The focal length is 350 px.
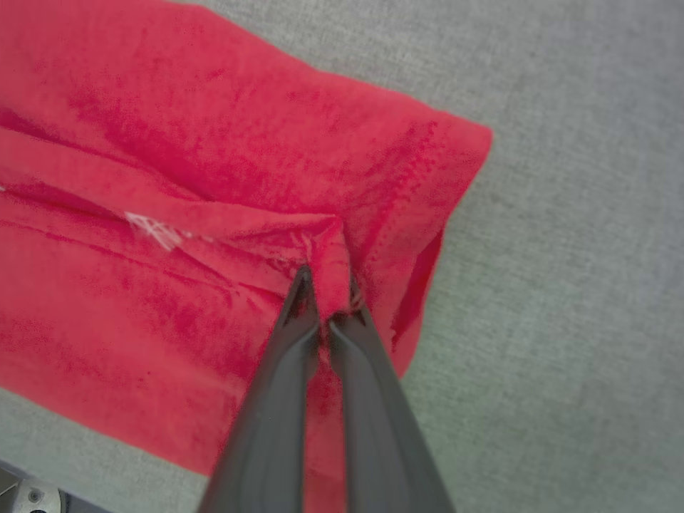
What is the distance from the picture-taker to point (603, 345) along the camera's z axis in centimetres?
12.1

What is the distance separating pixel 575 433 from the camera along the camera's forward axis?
0.12m

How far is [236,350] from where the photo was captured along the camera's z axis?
0.10 m

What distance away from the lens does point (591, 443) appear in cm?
12.3

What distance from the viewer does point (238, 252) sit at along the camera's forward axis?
0.10m

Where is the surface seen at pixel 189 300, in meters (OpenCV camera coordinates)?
(-0.047, 0.013, 0.105)

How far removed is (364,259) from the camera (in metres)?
0.11

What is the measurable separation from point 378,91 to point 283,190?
39 mm

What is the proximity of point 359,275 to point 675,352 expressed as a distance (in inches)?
4.47

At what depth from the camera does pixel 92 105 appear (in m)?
0.10

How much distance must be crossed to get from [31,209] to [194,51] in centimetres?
7.4

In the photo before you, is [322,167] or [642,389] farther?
[642,389]

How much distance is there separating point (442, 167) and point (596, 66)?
7.1 cm

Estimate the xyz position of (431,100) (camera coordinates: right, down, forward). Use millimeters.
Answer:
(29, -50, 114)

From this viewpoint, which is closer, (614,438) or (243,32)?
(243,32)

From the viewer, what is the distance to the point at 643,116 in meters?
0.12

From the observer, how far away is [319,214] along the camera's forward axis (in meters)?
0.10

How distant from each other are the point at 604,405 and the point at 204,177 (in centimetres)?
15.2

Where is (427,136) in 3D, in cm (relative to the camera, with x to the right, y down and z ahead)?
(2.4, -3.4, 10.0)

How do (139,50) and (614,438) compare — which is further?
(614,438)

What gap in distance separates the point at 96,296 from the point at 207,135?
6.2cm
